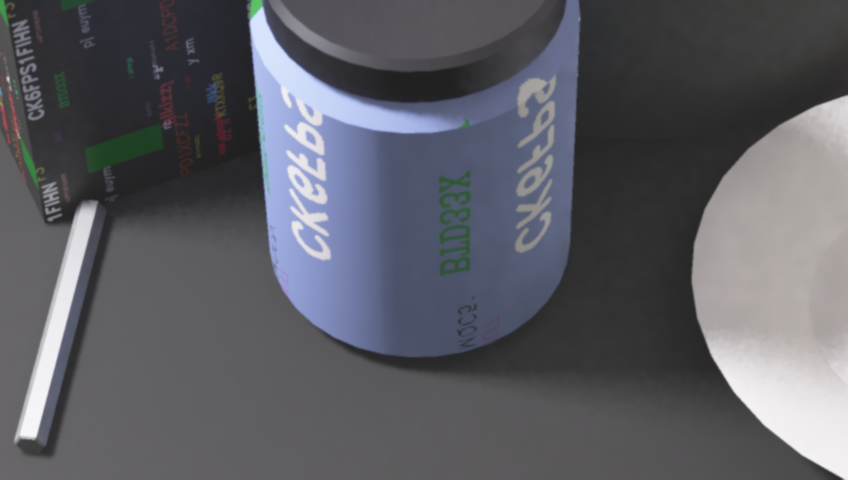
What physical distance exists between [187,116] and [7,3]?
77mm

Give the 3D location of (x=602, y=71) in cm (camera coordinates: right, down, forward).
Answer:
(4.9, -4.7, 76.0)

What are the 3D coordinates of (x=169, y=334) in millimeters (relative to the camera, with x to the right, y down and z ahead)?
(-68, 25, 739)

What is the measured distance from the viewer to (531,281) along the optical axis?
2.366 ft

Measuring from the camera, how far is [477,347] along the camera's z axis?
73.5cm

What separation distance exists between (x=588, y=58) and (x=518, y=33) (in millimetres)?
108

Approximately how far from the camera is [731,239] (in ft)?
2.426

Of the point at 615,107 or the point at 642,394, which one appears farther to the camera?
the point at 615,107

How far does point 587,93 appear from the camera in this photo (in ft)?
2.521

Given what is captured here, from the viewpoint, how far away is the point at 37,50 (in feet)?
2.340

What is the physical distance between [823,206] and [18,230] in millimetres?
222

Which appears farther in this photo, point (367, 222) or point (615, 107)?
point (615, 107)

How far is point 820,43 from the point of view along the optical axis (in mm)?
769

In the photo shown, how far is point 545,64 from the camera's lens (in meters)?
0.667

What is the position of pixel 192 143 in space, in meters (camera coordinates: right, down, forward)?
(-0.064, -0.027, 0.765)

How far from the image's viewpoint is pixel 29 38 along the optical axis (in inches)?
27.91

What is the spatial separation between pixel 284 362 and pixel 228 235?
4.7cm

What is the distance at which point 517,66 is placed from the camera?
25.90 inches

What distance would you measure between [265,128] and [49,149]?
3.03 inches

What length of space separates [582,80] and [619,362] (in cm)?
8.4
